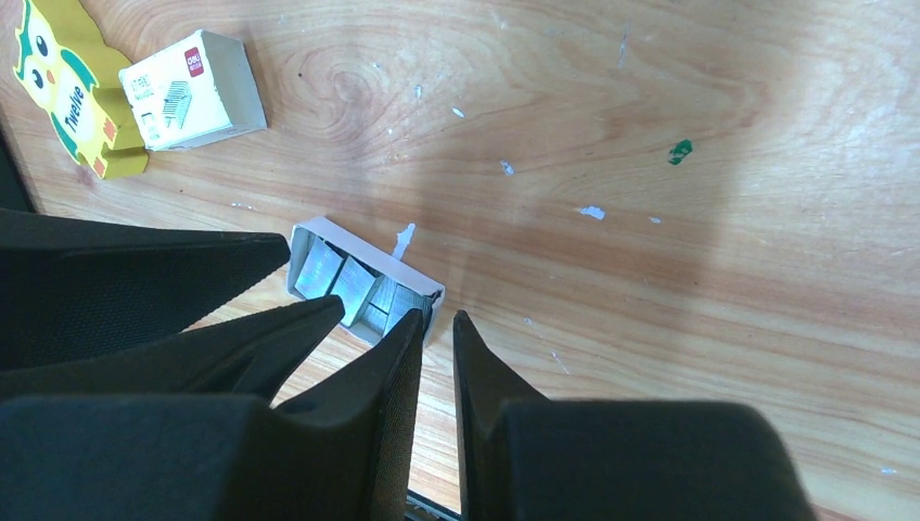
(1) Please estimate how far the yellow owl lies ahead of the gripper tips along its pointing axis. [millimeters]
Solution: 101 mm
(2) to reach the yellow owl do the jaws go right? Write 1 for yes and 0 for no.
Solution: 0
